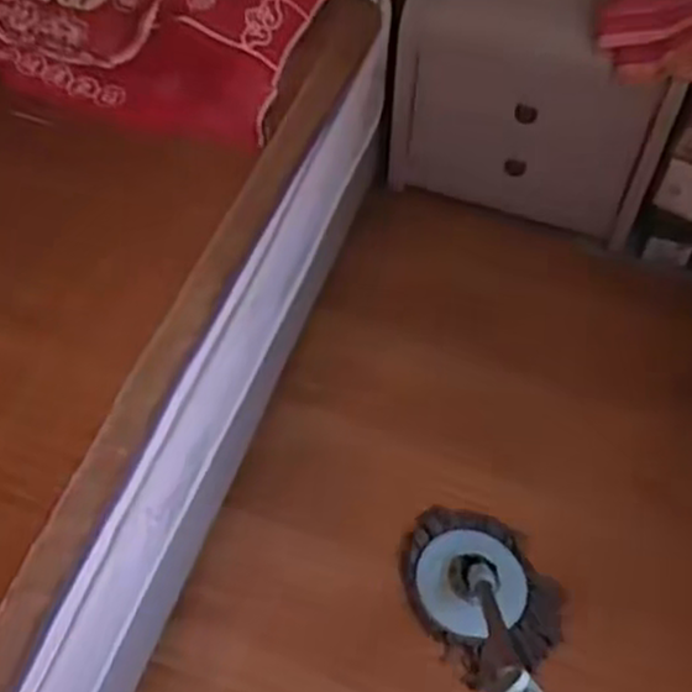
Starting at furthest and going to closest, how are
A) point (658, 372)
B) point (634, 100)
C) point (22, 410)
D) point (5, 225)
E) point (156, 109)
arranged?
point (658, 372)
point (634, 100)
point (156, 109)
point (5, 225)
point (22, 410)

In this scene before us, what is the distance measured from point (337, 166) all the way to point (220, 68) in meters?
0.23

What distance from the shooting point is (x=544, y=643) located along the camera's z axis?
1.25 m

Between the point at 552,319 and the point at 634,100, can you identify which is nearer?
the point at 634,100

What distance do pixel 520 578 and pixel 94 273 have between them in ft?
2.35

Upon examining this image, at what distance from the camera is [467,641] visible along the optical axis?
1.26 m

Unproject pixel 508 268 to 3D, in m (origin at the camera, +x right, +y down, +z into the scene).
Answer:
(0.284, -0.136, 1.605)

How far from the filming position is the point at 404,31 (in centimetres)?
144.4

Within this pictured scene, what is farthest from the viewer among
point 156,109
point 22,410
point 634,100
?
point 634,100

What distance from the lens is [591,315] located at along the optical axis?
5.294 feet

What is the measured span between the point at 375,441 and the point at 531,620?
404 millimetres

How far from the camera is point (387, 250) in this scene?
5.077 ft

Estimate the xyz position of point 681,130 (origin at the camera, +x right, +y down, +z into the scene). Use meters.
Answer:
(0.526, -0.338, 1.433)

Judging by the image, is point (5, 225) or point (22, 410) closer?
point (22, 410)

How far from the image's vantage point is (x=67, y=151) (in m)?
1.19

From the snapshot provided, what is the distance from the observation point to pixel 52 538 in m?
0.87

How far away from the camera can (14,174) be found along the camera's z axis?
1.15 meters

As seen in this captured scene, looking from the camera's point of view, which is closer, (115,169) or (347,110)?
(115,169)

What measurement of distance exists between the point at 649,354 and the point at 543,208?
31.5 cm

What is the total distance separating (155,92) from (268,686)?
2.666ft

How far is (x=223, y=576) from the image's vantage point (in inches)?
50.64

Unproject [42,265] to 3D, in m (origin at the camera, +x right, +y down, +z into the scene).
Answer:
(-0.355, -0.095, 1.068)

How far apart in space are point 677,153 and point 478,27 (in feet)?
1.24
